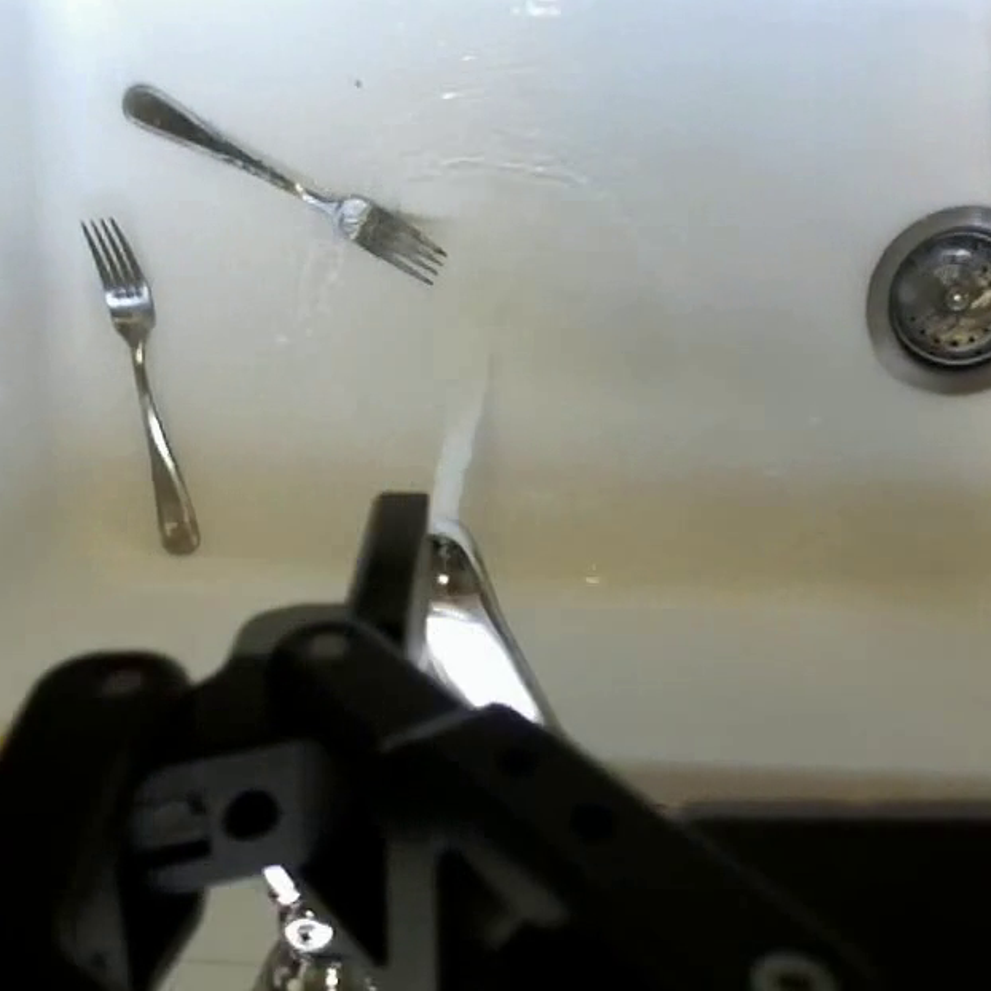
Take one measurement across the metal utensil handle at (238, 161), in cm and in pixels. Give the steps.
Real size ≈ 12.0 cm
Edge pixels: (124, 93), (304, 201)
Apparent size = √((304 - 124)² + (201 - 93)²) = 210 px
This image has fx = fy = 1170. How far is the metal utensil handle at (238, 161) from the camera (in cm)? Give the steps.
Distance from the camera = focal length × real size / apparent size = 1170 × 12.0 / 210 = 66.9 cm
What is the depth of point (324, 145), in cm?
68.1
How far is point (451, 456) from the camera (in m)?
0.718
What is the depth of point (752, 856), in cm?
9.1
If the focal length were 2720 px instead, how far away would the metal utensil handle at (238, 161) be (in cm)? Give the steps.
Distance from the camera = focal length × real size / apparent size = 2720 × 12.0 / 210 = 155.4 cm
